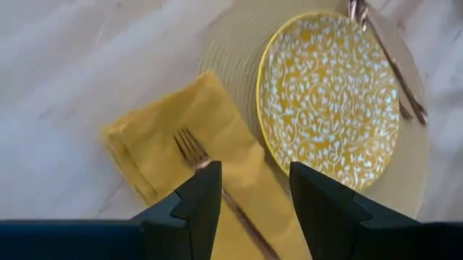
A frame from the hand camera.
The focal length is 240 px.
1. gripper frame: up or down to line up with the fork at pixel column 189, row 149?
down
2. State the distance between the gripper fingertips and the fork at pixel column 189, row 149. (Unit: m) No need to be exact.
0.12 meters
